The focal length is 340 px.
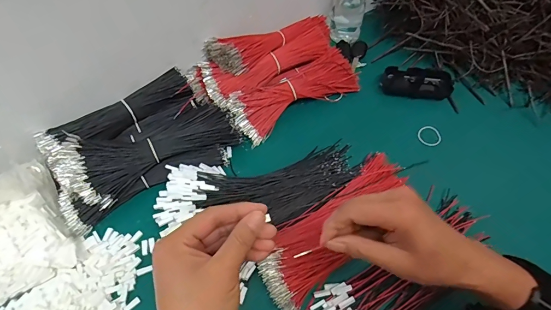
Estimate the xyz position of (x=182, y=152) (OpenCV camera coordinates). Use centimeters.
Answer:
(-13.1, -0.3, 48.9)

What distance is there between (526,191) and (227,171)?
58.5cm

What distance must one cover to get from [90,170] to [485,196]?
2.470 ft

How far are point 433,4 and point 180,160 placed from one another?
48.8 centimetres

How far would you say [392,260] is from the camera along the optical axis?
0.280 m

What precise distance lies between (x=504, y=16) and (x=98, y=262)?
2.301 ft

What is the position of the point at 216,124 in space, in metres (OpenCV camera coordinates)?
(-0.086, -0.044, 0.502)

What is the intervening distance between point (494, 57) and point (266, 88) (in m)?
0.391

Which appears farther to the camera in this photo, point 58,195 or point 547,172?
point 547,172

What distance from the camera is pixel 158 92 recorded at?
0.536 meters

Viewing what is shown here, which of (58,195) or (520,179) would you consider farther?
(520,179)

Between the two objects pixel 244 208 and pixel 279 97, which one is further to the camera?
pixel 279 97

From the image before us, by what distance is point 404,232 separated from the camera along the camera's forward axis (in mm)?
274

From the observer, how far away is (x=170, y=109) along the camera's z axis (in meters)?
0.544

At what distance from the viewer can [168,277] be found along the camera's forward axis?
0.781 feet

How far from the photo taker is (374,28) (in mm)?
697

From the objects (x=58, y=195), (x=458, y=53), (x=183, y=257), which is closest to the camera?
(x=183, y=257)

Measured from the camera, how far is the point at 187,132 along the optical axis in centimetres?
49.3

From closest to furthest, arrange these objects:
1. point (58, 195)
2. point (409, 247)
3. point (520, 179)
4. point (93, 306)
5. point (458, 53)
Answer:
point (409, 247) < point (93, 306) < point (58, 195) < point (458, 53) < point (520, 179)

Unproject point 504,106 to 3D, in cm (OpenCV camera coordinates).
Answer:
(38.8, -8.3, 58.5)

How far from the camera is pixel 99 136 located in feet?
1.641

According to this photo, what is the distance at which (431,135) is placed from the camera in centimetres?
55.3

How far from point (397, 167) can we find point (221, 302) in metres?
0.331
